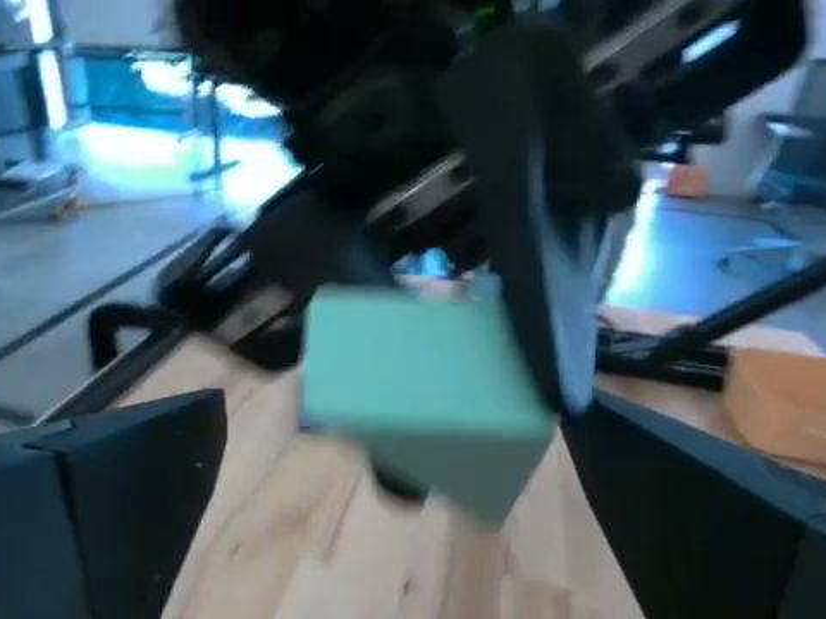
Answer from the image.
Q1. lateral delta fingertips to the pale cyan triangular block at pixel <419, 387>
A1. Right: 4 mm.

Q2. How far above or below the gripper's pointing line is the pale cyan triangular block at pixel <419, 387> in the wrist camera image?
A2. Up: 8 mm.

